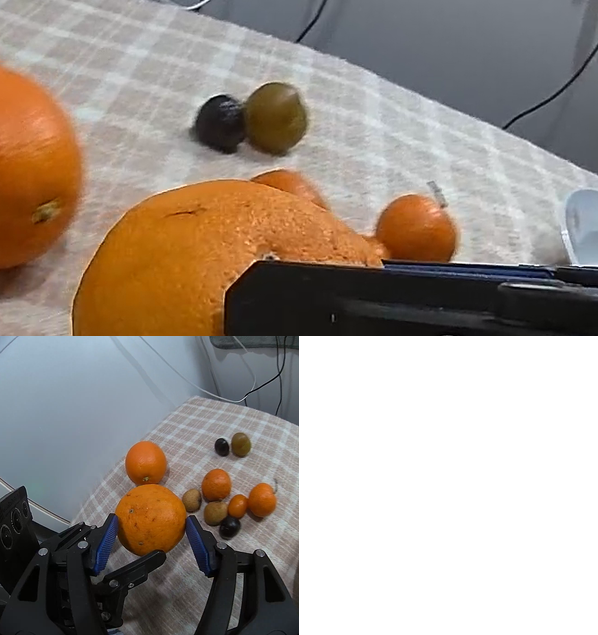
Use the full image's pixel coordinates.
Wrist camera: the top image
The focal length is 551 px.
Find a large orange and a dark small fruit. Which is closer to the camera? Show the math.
Large orange: pixel (157, 309), depth: about 10.1 cm
Dark small fruit: pixel (218, 121), depth: about 25.5 cm
Compare the depths: 10.1 < 25.5
Closer to the camera: large orange
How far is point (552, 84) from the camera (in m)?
0.525
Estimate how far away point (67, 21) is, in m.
0.310
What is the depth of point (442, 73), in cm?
54.2
